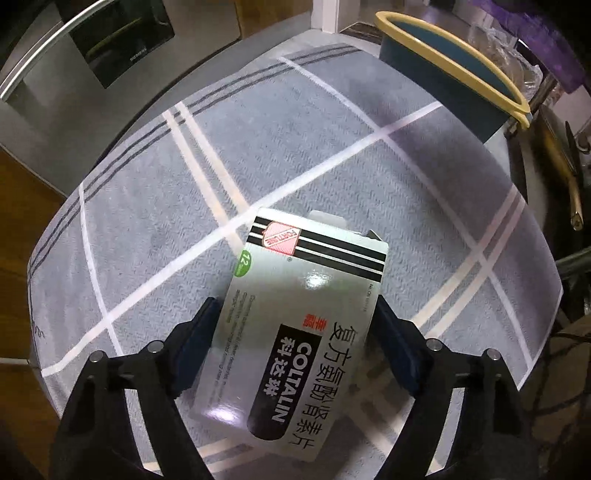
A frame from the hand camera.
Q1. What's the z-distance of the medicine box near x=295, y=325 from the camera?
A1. 10 centimetres

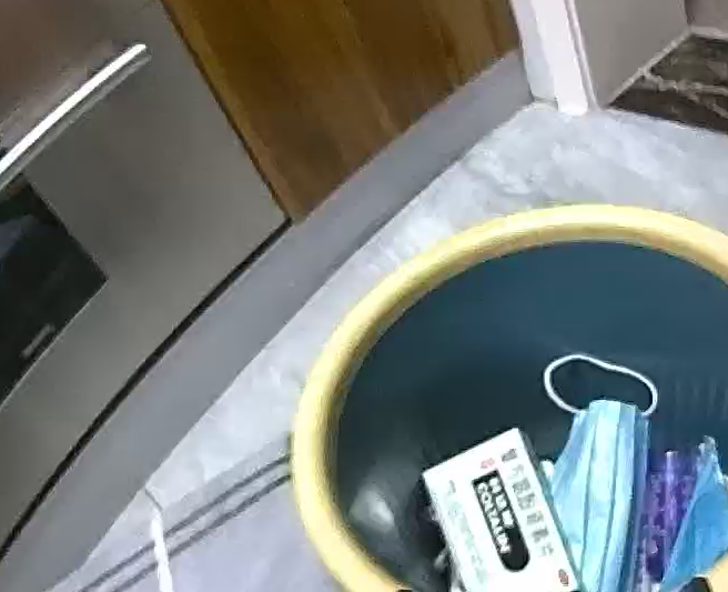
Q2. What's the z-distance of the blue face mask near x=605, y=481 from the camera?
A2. 38 centimetres

